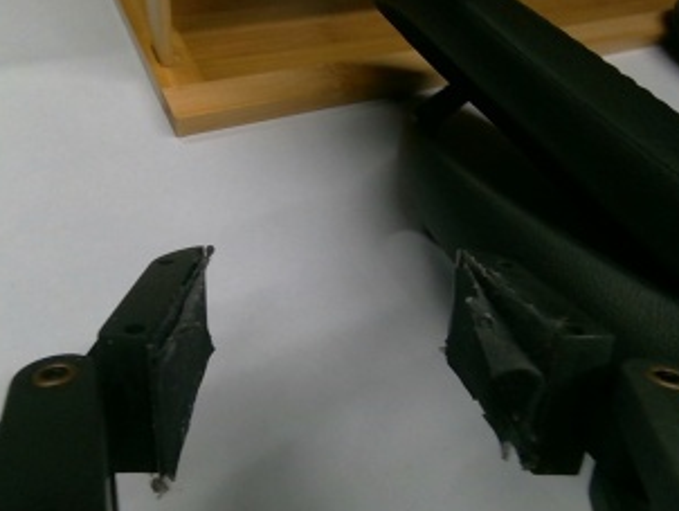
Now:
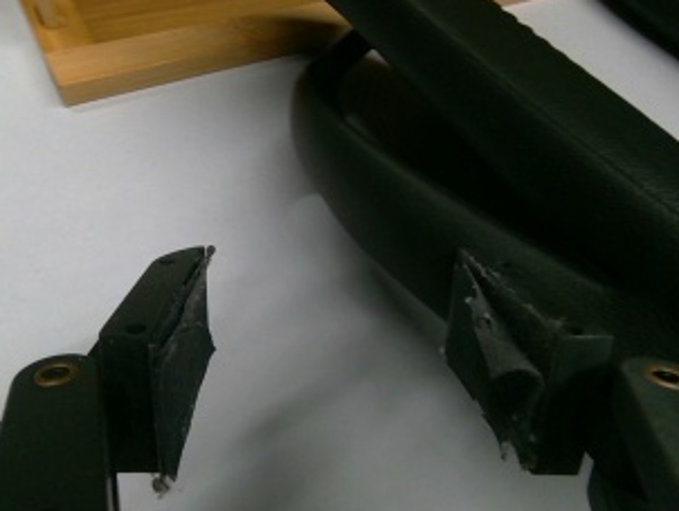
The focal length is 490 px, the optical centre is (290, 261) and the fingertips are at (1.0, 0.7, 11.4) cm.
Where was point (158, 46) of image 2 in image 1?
[262, 86]
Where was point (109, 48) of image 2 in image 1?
[218, 86]
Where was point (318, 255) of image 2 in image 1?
[410, 288]
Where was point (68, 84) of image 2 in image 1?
[182, 117]
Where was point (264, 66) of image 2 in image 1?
[356, 108]
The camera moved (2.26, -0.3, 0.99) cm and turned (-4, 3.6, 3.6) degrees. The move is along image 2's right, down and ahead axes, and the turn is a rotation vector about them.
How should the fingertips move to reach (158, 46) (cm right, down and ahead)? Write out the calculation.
In image 1: (262, 86)
Lens distortion: small
Without the rotation = (262, 86) rotated by (4, -3.6, -3.6) degrees = (217, 48)
Parallax in x = 217 − 158 = 59 px
Pixels from centre = 217 − 290 = -73 px
Depth = (focal length × move right − pixels from centre × move ahead) / parallax = (490 × 2.26 − (-73) × 0.99) / 59 = (1107.4 − (-72.27)) / 59 = 1179.67 / 59 = 20.0 cm
Right of the camera = (x − centre x) × depth / focal length = (158 − 290) × 20.0 / 490 = -5.4 cm
Down from the camera = (y − centre y) × depth / focal length = (46 − 261) × 20.0 / 490 = -8.8 cm
From the fingertips = (right, down, depth) − fingertips = (-5.4, -8.8, 20.0) − (1.0, 0.7, 11.4) = (-6.4, -9.5, 8.6) cm
Would the fingertips close on that exact spot? no
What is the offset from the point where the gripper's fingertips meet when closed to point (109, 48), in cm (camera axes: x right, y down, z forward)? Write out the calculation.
In image 1: (218, 86)
Lens distortion: small
Without the rotation = (218, 86) rotated by (4, -3.6, -3.6) degrees = (171, 50)
Parallax in x = 171 − 109 = 62 px
Pixels from centre = 171 − 290 = -119 px
Depth = (focal length × move right − pixels from centre × move ahead) / parallax = (490 × 2.26 − (-119) × 0.99) / 62 = (1107.4 − (-117.81)) / 62 = 1225.21 / 62 = 19.8 cm
Right of the camera = (x − centre x) × depth / focal length = (109 − 290) × 19.8 / 490 = -7.3 cm
Down from the camera = (y − centre y) × depth / focal length = (48 − 261) × 19.8 / 490 = -8.6 cm
From the fingertips = (right, down, depth) − fingertips = (-7.3, -8.6, 19.8) − (1.0, 0.7, 11.4) = (-8.3, -9.3, 8.4) cm
Would the fingertips close on that exact spot? no
